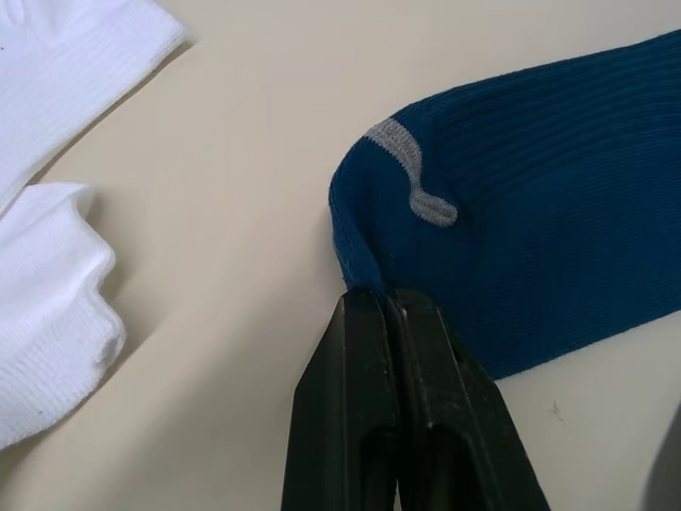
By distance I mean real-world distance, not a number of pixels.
Distance (point (126, 231), point (634, 430)) = 0.14m
depth of point (634, 430) = 0.09m
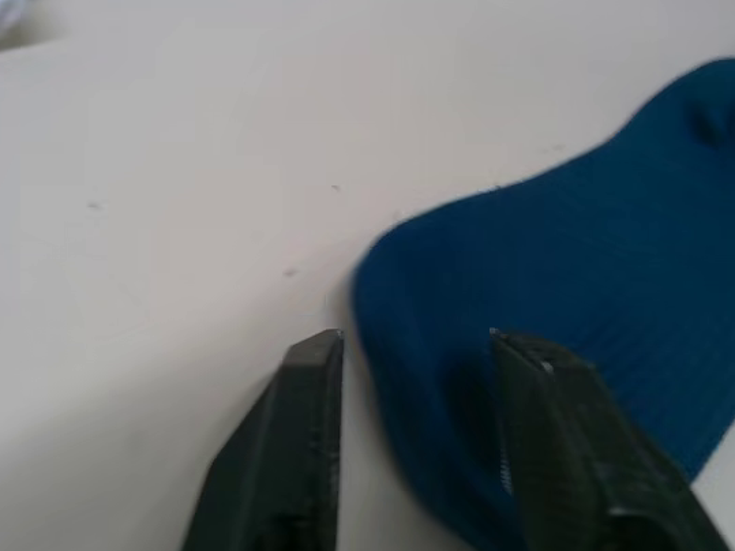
Distance (point (287, 420), point (728, 146)) = 0.19m
depth of point (287, 420) = 0.07m
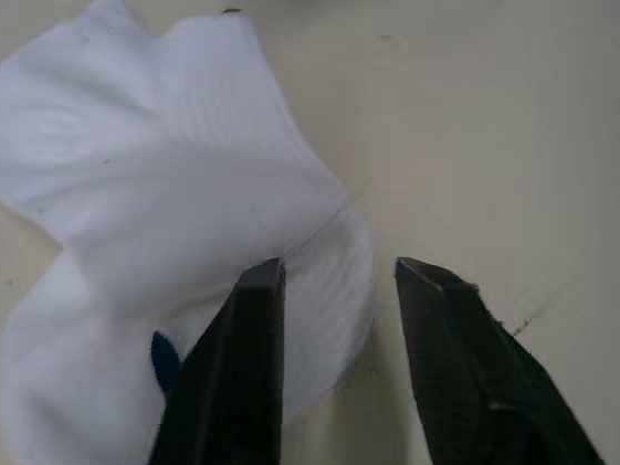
Distance (point (335, 363), point (109, 296)) = 0.05m
depth of point (23, 165) = 0.13m
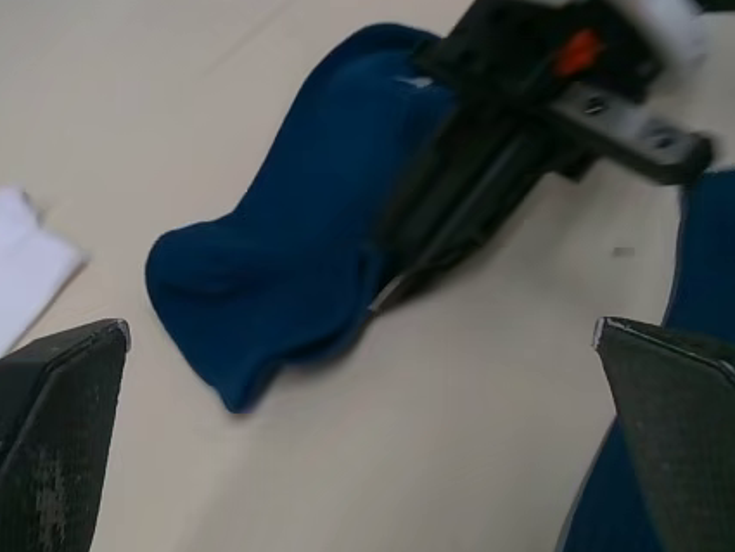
Distance (point (545, 154), point (697, 435)) = 0.14m
depth of point (697, 435) = 0.08m
